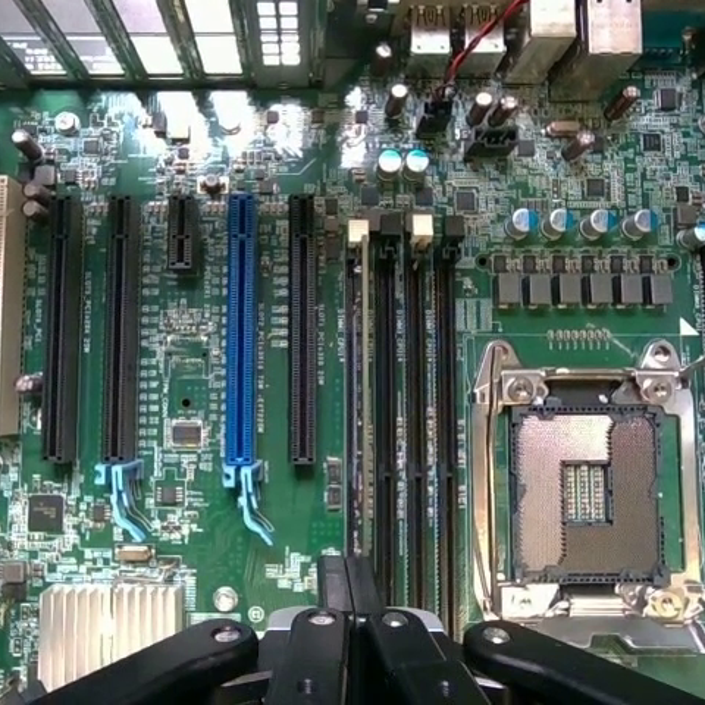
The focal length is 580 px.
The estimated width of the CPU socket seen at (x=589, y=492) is 7.9 centimeters.
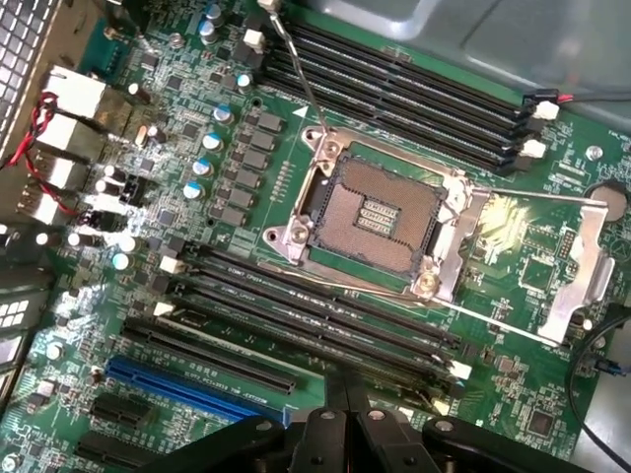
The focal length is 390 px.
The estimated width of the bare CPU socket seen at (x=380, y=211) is 5.7 centimeters.
